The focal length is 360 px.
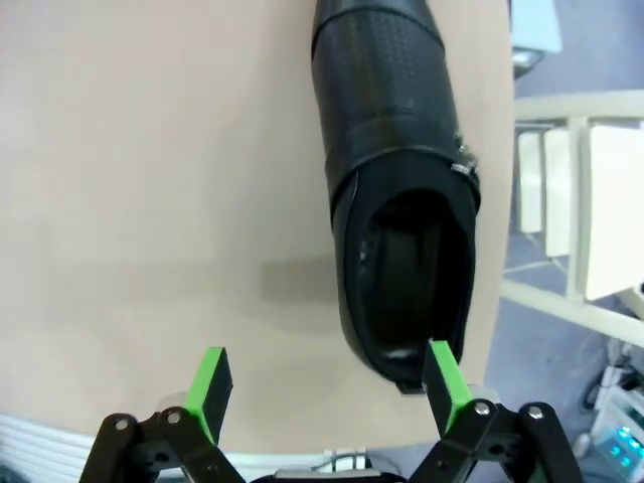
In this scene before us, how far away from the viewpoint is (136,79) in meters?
0.21

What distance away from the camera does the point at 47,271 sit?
0.24 meters

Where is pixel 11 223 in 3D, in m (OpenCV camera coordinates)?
(-0.260, -0.021, 0.226)

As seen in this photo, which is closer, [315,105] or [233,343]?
[315,105]

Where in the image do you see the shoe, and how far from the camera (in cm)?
(397, 151), 15.0 cm

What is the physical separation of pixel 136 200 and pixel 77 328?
0.13 meters

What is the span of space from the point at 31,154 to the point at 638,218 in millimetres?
898

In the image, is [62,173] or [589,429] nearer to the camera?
[62,173]

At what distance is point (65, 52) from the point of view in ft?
0.65

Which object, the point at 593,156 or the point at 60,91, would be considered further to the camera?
the point at 593,156

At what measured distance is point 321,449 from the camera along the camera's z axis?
29.7 cm

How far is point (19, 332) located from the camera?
0.25 meters

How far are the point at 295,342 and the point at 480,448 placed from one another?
0.19 m

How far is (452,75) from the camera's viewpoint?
0.23 metres

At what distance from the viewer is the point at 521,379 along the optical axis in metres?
1.38

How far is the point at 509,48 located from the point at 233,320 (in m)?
0.29

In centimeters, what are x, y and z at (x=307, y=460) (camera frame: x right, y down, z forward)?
(-2.1, 30.2, 46.2)

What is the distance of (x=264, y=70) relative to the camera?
0.713ft
